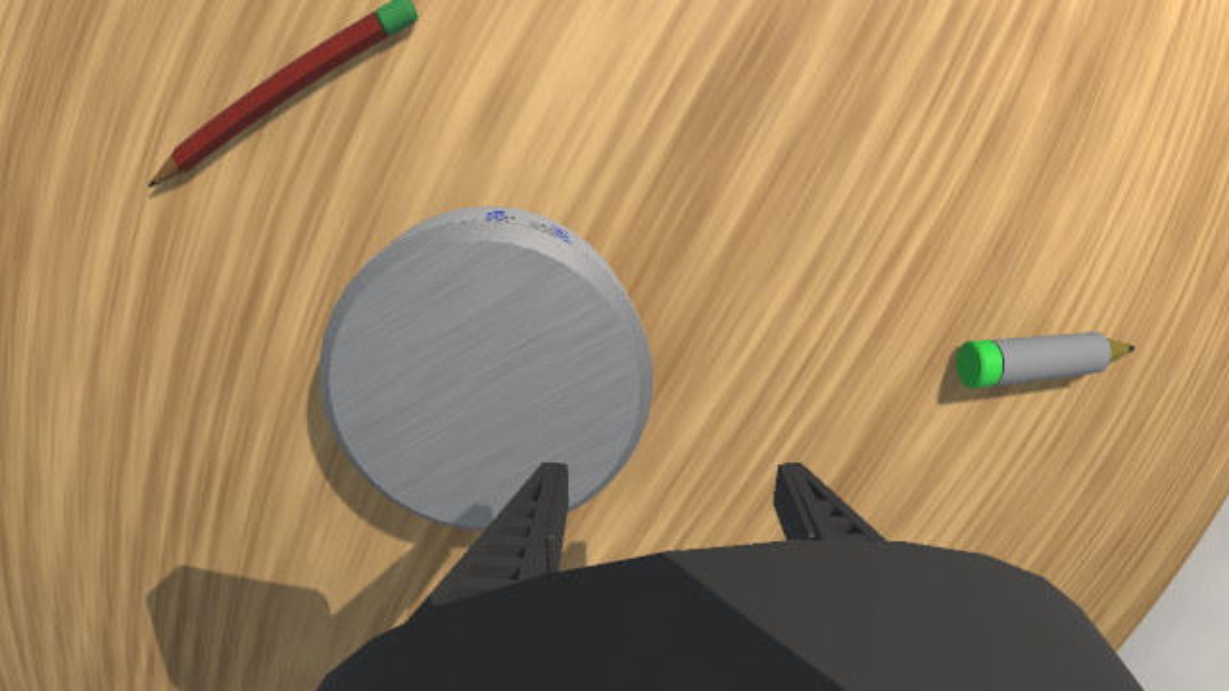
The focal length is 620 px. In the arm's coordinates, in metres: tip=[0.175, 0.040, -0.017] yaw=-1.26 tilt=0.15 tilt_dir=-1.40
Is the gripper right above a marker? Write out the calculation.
Marker: pixel (1036, 357)
Going straight down, the gripper lands at: (642, 405)
Gap right in the picture: about 0.150 m
Gap up in the picture: about -0.002 m
Picture right, in the arm's axes = (cos(yaw), sin(yaw)) = (cos(-1.26), sin(-1.26)) = (0.306, -0.952)
Picture up, in the arm's axes = (-sin(yaw), cos(yaw)) = (0.952, 0.306)
Move = gap right * picture right + gap up * picture up = 0.150 * (0.306, -0.952) + (-0.002) * (0.952, 0.306) = (0.044, -0.143) m
Target = tip + move = (0.175, 0.040) + (0.044, -0.143) = (0.219, -0.103) m
Length of the move = sqrt(0.044^2 + (-0.143)^2) = 0.150 m
Lined up (within 0.02 m)? 0.150 >= 0.02, so no
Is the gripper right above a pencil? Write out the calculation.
Pencil: pixel (287, 85)
Going straight down, the gripper lands at: (642, 405)
Gap right in the picture: about -0.091 m
Gap up in the picture: about 0.084 m
Picture right, in the arm's axes = (cos(yaw), sin(yaw)) = (cos(-1.26), sin(-1.26)) = (0.306, -0.952)
Picture up, in the arm's axes = (-sin(yaw), cos(yaw)) = (0.952, 0.306)
Move = gap right * picture right + gap up * picture up = -0.091 * (0.306, -0.952) + 0.084 * (0.952, 0.306) = (0.052, 0.112) m
Target = tip + move = (0.175, 0.040) + (0.052, 0.112) = (0.227, 0.152) m
Length of the move = sqrt(0.052^2 + 0.112^2) = 0.123 m
Lined up (within 0.02 m)? 0.123 >= 0.02, so no
